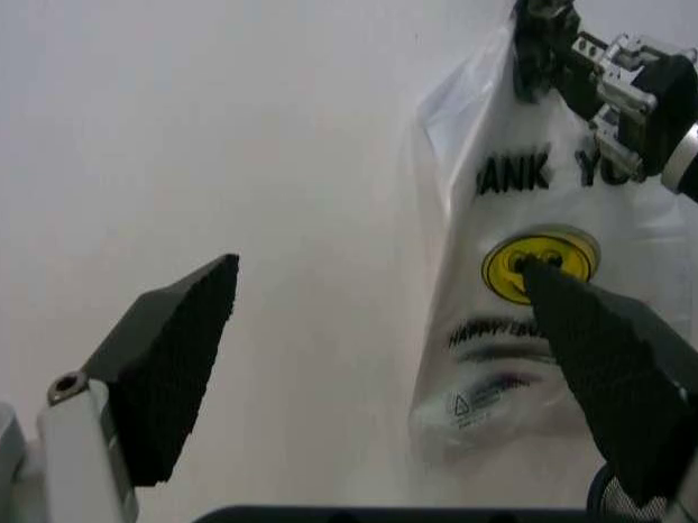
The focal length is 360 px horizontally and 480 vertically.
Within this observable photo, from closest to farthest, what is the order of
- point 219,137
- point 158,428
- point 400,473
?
1. point 158,428
2. point 219,137
3. point 400,473

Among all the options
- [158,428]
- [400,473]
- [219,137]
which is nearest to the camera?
[158,428]

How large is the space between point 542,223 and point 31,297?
1.824ft

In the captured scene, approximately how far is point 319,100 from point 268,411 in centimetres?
27.0

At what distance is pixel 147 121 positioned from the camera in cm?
36.4

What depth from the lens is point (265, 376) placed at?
1.382 ft

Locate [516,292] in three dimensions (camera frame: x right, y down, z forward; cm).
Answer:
(19.3, 2.7, 41.8)

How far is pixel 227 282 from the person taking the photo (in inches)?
4.59

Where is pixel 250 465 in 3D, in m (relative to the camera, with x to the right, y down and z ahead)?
(-0.119, 0.185, 0.438)

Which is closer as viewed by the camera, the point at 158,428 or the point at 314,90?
the point at 158,428

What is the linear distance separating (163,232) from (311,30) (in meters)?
0.219

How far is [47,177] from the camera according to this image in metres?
0.362

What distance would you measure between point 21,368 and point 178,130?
0.855 ft

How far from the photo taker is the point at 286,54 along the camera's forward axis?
0.369 meters

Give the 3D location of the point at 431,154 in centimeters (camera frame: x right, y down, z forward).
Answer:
(8.7, -8.4, 38.3)

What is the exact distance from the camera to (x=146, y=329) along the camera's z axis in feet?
0.274

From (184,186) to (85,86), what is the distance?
11.3 cm

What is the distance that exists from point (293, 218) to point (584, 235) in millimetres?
318

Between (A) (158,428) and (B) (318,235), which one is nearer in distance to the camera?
(A) (158,428)

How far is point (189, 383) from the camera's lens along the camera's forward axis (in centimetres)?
9.4

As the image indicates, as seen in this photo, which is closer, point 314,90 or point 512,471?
point 314,90

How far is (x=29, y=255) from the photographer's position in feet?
1.220

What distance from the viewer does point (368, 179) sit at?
398mm
